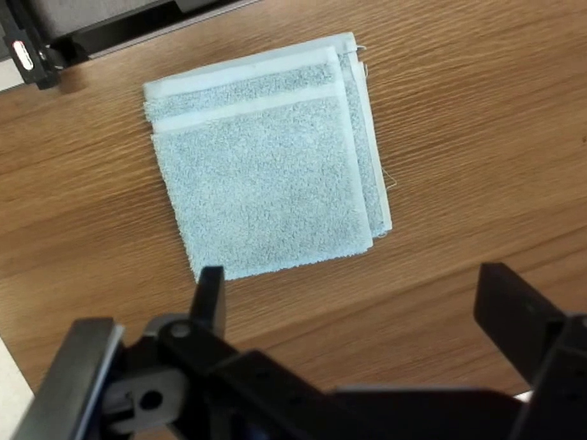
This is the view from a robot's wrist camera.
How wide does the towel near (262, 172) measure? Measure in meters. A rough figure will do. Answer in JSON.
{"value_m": 0.17}
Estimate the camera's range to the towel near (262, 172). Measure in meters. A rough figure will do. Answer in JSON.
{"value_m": 0.37}
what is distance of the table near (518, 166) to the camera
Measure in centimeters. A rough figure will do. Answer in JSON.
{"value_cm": 41}
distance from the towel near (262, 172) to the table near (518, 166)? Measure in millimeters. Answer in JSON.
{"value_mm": 223}
